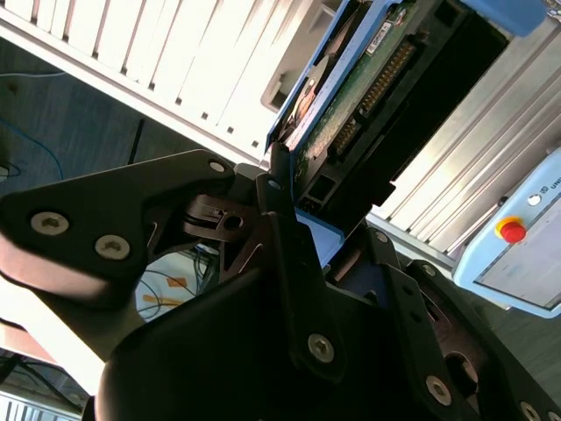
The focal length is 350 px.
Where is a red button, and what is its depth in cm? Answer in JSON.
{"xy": [513, 231], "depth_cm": 47.3}
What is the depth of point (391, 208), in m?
0.535
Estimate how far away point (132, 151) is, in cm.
141.9
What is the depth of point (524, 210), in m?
0.475
